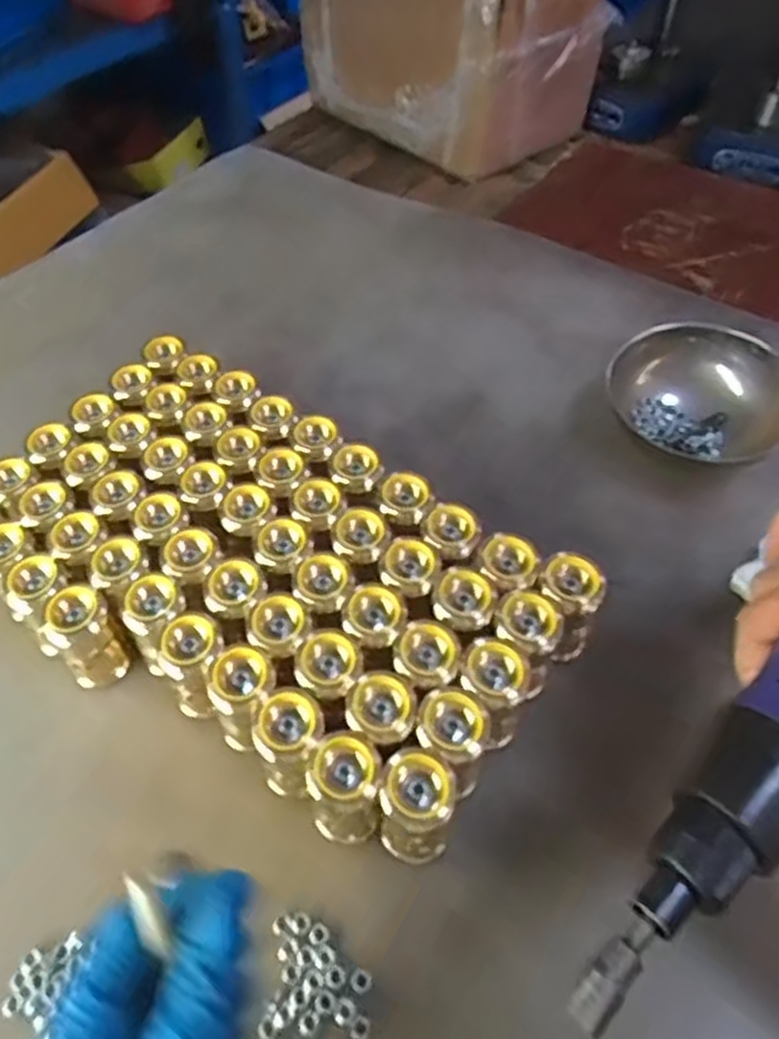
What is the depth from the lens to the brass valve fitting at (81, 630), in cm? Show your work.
Edge pixels: (57, 592), (118, 682)
True size across the line of sight ≈ 5.8 cm
Apparent size = √((118 − 57)² + (682 − 592)²) = 109 px
Focal length ≈ 740 px
Distance = focal length × true size / apparent size = 740 × 5.8 / 109 = 39.4 cm
